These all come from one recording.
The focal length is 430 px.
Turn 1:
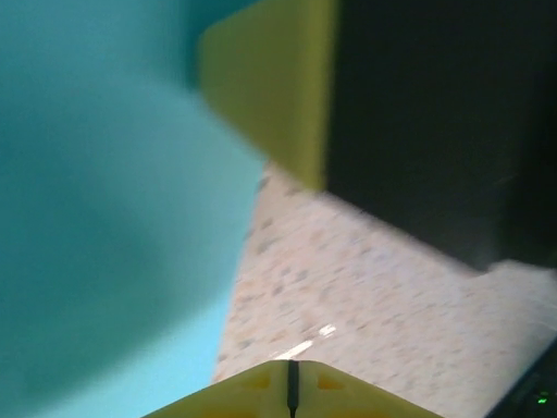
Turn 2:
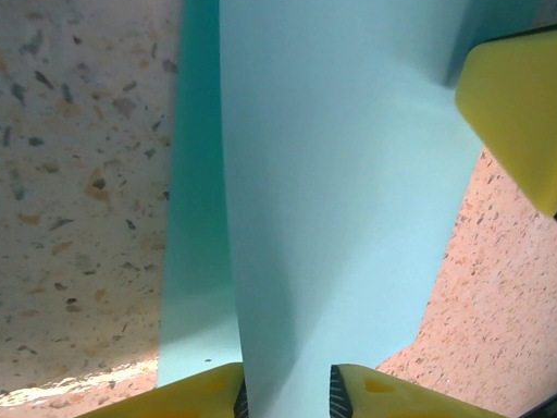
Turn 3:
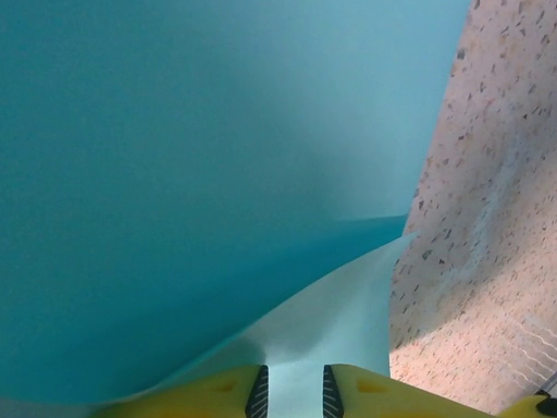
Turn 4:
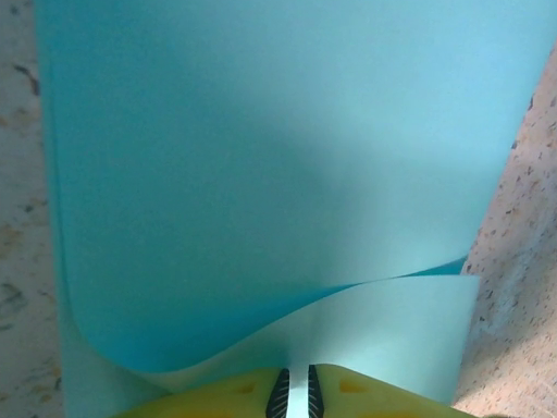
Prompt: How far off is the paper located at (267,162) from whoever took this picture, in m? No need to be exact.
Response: 0.07

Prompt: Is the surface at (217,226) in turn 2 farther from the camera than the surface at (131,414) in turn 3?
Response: yes

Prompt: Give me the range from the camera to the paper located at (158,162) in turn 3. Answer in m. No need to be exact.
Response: 0.06

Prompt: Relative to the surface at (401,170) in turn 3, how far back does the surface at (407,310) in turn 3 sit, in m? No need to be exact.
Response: 0.03

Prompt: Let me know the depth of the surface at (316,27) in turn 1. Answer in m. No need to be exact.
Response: 0.06

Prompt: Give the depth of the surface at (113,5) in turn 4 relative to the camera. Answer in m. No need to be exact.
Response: 0.05

